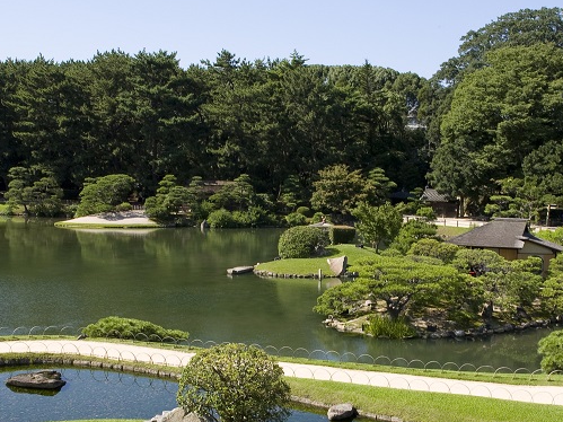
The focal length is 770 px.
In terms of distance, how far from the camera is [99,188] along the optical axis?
73.6m

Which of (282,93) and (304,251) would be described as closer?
(304,251)

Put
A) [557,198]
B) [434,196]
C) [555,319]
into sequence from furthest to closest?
[434,196] → [557,198] → [555,319]

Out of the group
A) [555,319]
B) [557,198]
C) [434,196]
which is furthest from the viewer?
[434,196]

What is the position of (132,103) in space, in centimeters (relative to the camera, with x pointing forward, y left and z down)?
(7740, 1453, -1045)

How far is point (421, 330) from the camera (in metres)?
33.0

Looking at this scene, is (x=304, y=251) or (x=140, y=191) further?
(x=140, y=191)

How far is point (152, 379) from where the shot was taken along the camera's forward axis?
24480mm

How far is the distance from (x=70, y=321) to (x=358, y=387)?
15.5 meters

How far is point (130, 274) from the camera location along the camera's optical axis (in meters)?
45.5

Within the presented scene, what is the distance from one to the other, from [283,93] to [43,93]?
78.0 feet

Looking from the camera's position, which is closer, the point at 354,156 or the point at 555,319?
the point at 555,319

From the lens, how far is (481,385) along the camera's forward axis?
75.6 ft

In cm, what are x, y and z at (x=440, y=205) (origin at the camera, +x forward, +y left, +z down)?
(7225, -1492, -46)

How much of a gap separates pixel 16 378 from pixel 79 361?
8.38ft

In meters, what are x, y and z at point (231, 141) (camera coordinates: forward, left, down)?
(77.99, 4.90, -6.83)

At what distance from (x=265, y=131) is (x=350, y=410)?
56.8 m

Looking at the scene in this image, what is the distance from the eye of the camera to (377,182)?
72530 millimetres

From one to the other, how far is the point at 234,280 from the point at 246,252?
458 inches

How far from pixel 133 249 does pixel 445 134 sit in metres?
31.3

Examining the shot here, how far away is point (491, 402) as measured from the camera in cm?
2105

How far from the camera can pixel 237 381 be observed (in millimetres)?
17142

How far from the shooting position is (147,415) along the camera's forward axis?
69.3 feet
